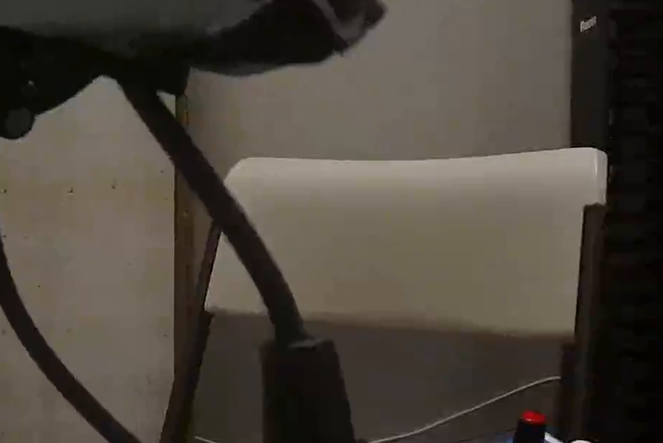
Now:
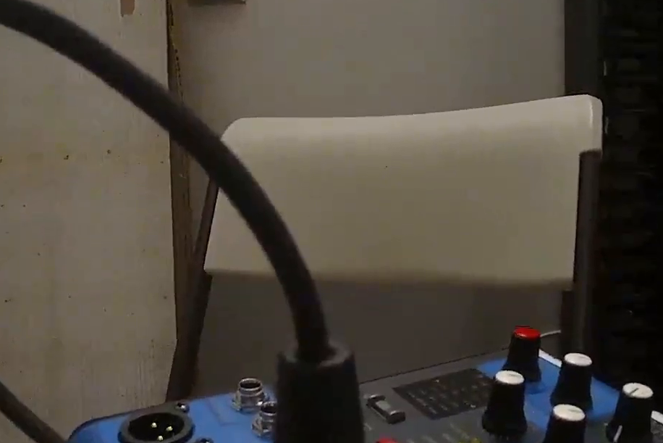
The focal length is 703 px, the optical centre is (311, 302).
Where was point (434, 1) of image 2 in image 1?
[442, 46]
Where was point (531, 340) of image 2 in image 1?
[537, 423]
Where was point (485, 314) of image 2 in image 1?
[485, 358]
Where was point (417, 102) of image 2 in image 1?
[422, 146]
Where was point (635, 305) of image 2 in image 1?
[635, 354]
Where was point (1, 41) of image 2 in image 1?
hidden
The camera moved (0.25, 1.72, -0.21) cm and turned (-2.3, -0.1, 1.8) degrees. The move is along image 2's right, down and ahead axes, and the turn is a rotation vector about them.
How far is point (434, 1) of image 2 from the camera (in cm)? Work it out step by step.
In image 1: (442, 46)
Lens distortion: small
With the camera's turn undone = (442, 46) rotated by (2.3, 0.1, -1.8) degrees = (437, 9)
Disparity in y = 9 − 1 = 8 px, too small to triangulate
Depth by eye ≈ 104.7 cm
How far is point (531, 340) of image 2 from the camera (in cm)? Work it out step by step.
In image 1: (537, 423)
Lens distortion: small
With the camera's turn undone = (537, 423) rotated by (2.3, 0.1, -1.8) degrees = (540, 387)
Disparity in y = 387 − 340 = 47 px
Pixels from centre = 387 − 302 = 85 px
Depth = (focal length × move down − pixels from centre × move ahead) / disparity = (703 × 1.72 − 85 × (-0.21)) / 47 = (1209.16 − (-17.85)) / 47 = 1227.01 / 47 = 26.1 cm
